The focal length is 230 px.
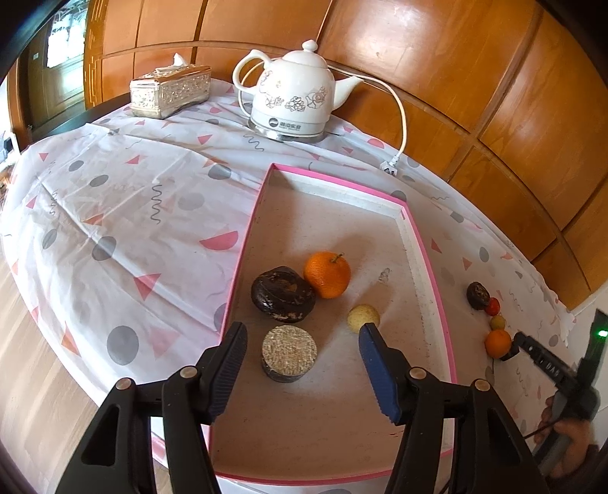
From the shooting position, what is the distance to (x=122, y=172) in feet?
0.770

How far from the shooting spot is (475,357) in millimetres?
214

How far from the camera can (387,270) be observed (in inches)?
9.54

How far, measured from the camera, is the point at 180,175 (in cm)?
25.2

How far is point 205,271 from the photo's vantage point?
7.35 inches

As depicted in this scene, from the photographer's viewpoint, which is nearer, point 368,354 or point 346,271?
point 368,354

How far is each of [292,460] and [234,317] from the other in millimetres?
114

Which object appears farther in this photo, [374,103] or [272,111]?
[374,103]

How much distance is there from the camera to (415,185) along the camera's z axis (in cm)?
41.2

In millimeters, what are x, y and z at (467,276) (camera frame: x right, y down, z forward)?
(264, 18, 305)

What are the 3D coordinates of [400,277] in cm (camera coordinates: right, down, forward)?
(10.8, 1.4, 24.2)

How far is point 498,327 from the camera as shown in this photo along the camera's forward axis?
244 millimetres

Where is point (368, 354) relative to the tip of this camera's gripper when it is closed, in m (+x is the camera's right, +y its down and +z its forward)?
(0.030, 0.006, -0.033)

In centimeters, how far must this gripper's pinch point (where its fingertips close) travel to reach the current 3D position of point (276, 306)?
2.8

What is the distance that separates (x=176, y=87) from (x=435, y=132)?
55.0 cm

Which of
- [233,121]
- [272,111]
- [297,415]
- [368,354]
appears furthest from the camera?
[233,121]

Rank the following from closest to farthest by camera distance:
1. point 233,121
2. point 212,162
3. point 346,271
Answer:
point 346,271
point 212,162
point 233,121

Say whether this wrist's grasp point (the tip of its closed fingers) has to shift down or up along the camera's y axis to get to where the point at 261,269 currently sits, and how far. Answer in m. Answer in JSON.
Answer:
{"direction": "up", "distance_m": 0.031}

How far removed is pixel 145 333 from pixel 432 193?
51.1cm

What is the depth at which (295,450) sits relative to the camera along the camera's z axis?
12.2 centimetres

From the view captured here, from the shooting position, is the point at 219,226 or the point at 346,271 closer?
the point at 346,271

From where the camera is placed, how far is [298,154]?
0.327m

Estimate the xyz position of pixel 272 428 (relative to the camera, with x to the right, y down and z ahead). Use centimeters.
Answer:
(-2.0, 10.9, 12.8)

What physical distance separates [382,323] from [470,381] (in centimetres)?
14.4

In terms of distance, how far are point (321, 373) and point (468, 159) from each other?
51.9 cm

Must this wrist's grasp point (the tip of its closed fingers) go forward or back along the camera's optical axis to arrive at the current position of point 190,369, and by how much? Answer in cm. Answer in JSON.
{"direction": "back", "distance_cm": 5.8}

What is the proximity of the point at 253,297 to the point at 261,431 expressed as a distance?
95 millimetres
